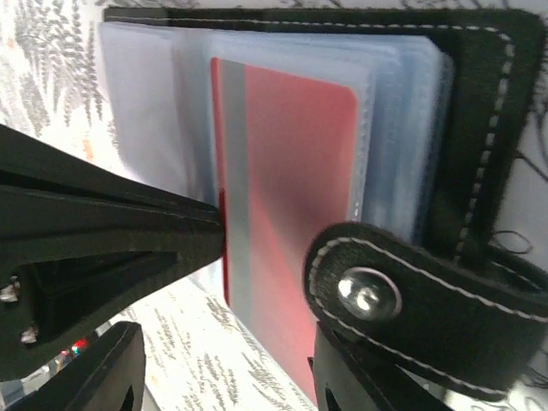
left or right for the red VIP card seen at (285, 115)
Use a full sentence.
For alignment with the red VIP card seen at (285, 115), the direction of travel is right.
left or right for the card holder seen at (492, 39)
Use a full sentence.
For alignment with the card holder seen at (492, 39), the direction of travel is right.
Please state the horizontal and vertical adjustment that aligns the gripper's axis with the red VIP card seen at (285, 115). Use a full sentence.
The in-plane displacement from the gripper axis to the red VIP card seen at (285, 115) amounts to 1.1 cm to the right and 4.8 cm up.
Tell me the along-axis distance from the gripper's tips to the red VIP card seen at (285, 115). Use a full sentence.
Along the gripper's pointing direction, the red VIP card seen at (285, 115) lies ahead of the fingertips by 2.0 cm.
